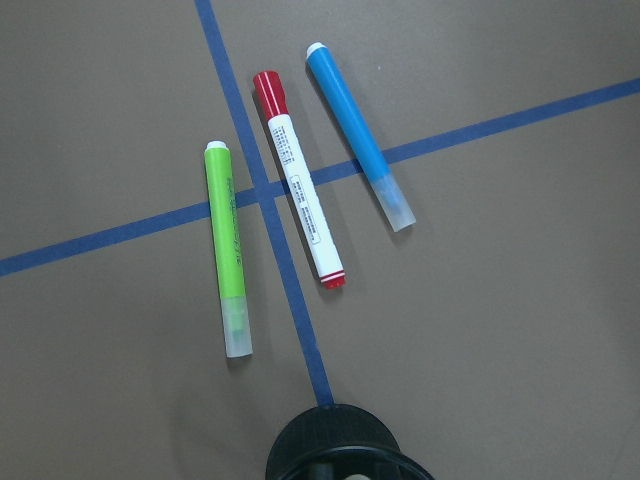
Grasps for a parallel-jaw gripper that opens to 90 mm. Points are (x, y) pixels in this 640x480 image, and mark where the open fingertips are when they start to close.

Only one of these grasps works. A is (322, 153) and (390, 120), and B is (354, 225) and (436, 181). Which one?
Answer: A

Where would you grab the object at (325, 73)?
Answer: [[331, 148], [381, 125]]

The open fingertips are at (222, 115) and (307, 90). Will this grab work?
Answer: No

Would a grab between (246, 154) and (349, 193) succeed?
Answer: Yes

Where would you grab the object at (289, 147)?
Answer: [[270, 188], [325, 172]]

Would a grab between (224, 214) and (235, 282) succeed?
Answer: No

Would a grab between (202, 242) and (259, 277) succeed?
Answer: No

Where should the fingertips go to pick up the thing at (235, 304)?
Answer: [[197, 250], [258, 243]]

